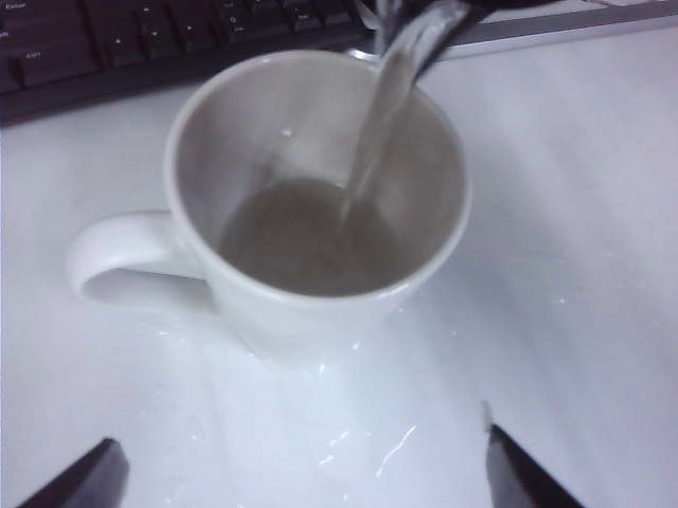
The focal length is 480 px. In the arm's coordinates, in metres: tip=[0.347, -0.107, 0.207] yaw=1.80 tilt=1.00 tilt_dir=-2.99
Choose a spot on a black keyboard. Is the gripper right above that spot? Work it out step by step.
Black keyboard: pixel (69, 52)
Spot straight below the gripper: (285, 482)
Gap right in the image ≈ -0.131 m
Gap up in the image ≈ 0.199 m
Image right, in the arm's axes = (cos(yaw), sin(yaw)) = (cos(1.80), sin(1.80)) = (-0.227, 0.974)
Image up, in the arm's axes = (-sin(yaw), cos(yaw)) = (-0.974, -0.227)
Move = gap right × image right + gap up × image up = -0.131 × (-0.227, 0.974) + 0.199 × (-0.974, -0.227) = (-0.164, -0.173) m
New position = tip + move = (0.347, -0.107) + (-0.164, -0.173) = (0.183, -0.280) m
Length of the move = √((-0.164)² + (-0.173)²) = 0.238 m
Lined up (within 0.02 m)? 0.238 ≥ 0.02, so no
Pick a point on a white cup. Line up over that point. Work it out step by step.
White cup: pixel (281, 115)
Spot straight below the gripper: (285, 482)
Gap right in the image ≈ -0.014 m
Gap up in the image ≈ 0.108 m
Image right, in the arm's axes = (cos(yaw), sin(yaw)) = (cos(1.80), sin(1.80)) = (-0.227, 0.974)
Image up, in the arm's axes = (-sin(yaw), cos(yaw)) = (-0.974, -0.227)
Move = gap right × image right + gap up × image up = -0.014 × (-0.227, 0.974) + 0.108 × (-0.974, -0.227) = (-0.102, -0.038) m
New position = tip + move = (0.347, -0.107) + (-0.102, -0.038) = (0.245, -0.145) m
Length of the move = √((-0.102)² + (-0.038)²) = 0.109 m
Already lined up (within 0.02 m)? 0.109 ≥ 0.02, so no
